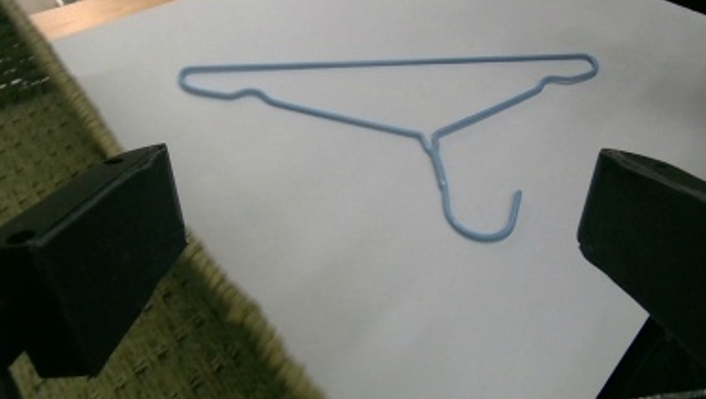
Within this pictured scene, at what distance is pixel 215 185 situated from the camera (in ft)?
0.921

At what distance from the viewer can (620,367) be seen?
22.8 cm

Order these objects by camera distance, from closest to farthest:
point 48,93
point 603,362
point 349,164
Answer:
point 603,362, point 349,164, point 48,93

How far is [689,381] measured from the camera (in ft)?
0.843

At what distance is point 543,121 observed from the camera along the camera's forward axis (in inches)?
13.54

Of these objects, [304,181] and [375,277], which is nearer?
[375,277]

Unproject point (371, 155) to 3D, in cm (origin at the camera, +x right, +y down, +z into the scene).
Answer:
(1.4, -3.3, 30.8)

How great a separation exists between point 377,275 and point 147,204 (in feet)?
0.598

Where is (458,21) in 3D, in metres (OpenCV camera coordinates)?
(0.113, -0.191, 0.434)

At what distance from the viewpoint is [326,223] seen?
0.268 metres

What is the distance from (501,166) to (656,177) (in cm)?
24.6

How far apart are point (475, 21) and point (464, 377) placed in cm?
37.0

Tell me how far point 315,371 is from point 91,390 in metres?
0.109

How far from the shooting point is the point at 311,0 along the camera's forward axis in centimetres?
44.5

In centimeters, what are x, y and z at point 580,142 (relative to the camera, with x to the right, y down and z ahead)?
(18.6, -4.7, 33.0)

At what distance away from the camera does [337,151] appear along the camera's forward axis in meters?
0.308

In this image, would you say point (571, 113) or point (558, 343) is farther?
point (571, 113)

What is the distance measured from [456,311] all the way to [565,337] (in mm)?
63

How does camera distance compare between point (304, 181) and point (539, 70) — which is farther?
point (539, 70)

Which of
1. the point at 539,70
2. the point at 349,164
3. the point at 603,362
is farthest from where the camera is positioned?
the point at 539,70

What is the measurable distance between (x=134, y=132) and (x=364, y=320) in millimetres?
223

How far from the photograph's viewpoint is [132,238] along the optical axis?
0.074 metres

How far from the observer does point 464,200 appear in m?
0.286
